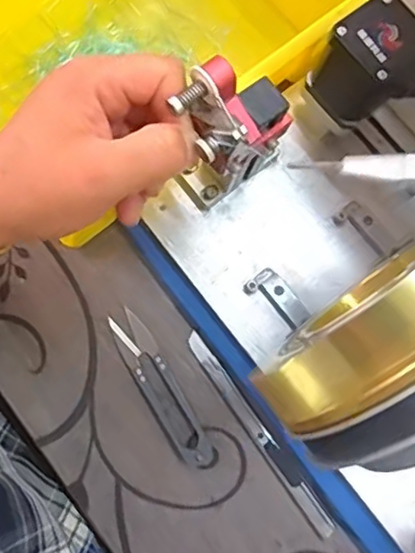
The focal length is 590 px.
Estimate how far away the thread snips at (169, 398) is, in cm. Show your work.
Opposite edges: (122, 309), (210, 468)
Physical span across the line of sight: about 11.4 cm
Span in pixels = sqrt((210 - 122)^2 + (468 - 309)^2) = 182 px
Distance from the camera = focal length * physical span / span in pixels = 590 * 11.4 / 182 = 37.0 cm
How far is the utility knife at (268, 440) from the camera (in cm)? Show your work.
Opposite edges: (191, 332), (332, 536)
Physical span across the line of sight: about 15.3 cm
Span in pixels = sqrt((332 - 191)^2 + (536 - 332)^2) = 248 px
Distance from the camera = focal length * physical span / span in pixels = 590 * 15.3 / 248 = 36.4 cm
